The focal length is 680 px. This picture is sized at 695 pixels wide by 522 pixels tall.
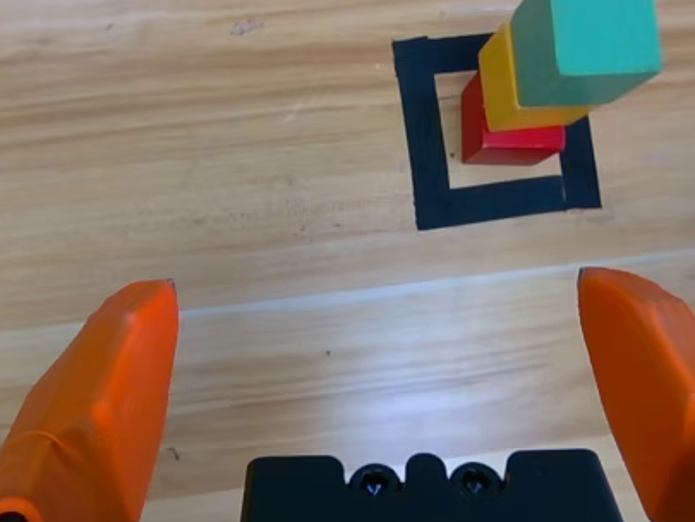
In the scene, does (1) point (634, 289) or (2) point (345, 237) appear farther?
(2) point (345, 237)

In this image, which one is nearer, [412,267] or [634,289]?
[634,289]

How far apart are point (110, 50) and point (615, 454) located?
338 mm

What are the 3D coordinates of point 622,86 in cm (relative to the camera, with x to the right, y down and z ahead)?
(10.7, -6.8, 26.3)

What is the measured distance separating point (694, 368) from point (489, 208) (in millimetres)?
264

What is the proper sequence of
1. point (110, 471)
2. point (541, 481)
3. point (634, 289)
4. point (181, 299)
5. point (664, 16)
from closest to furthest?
point (541, 481) < point (110, 471) < point (634, 289) < point (181, 299) < point (664, 16)

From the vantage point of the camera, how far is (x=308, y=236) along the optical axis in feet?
1.150

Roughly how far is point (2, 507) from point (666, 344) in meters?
0.096

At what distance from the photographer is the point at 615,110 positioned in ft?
1.216

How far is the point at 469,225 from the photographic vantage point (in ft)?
1.175

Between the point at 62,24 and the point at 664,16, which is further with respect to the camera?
the point at 664,16

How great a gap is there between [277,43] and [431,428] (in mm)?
217

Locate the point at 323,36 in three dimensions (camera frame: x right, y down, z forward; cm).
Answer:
(-1.3, -12.0, 36.0)

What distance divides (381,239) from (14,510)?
0.929 ft

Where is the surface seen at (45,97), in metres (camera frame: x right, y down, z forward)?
(-0.156, -0.085, 0.345)

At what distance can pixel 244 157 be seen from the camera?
35.1cm

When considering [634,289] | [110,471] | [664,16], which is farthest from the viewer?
[664,16]

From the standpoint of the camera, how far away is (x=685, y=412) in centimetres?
9.7

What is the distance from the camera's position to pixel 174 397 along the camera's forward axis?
1.107 feet

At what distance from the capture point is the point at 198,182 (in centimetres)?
34.8

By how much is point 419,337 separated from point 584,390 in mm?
92

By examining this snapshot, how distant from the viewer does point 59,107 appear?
345 millimetres

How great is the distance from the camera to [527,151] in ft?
1.098
